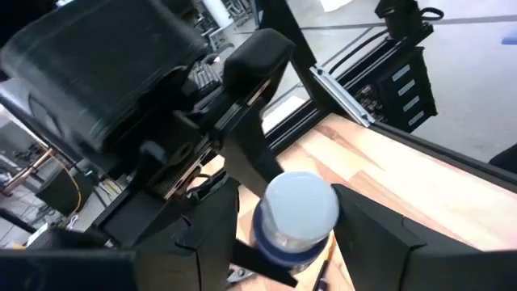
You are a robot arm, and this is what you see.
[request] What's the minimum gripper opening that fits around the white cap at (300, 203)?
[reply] 26 mm
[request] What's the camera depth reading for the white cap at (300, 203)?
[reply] 91 mm
